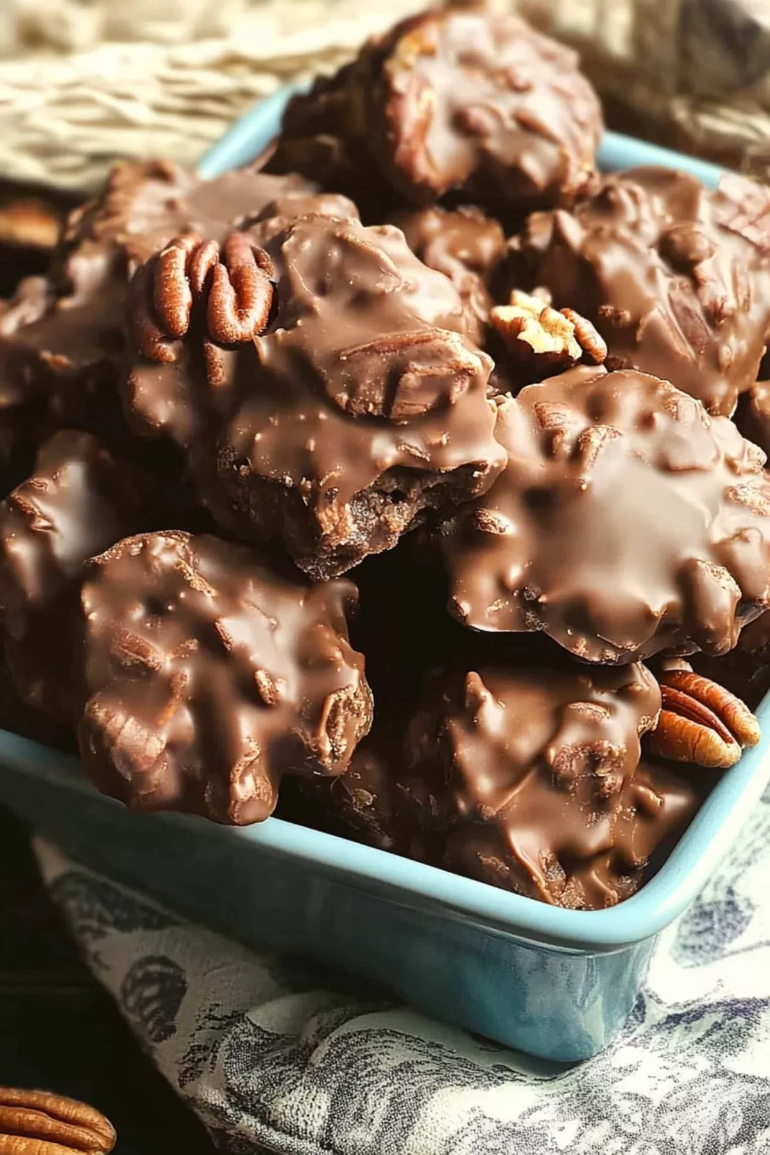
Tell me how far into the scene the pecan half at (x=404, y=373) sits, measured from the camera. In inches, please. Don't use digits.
twelve inches
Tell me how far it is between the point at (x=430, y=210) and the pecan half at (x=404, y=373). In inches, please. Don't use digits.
three inches
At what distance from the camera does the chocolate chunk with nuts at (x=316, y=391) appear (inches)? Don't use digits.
twelve inches
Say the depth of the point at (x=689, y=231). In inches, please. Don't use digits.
fourteen inches
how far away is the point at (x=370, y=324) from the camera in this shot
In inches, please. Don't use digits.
thirteen inches
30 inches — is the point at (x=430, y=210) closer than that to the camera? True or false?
true
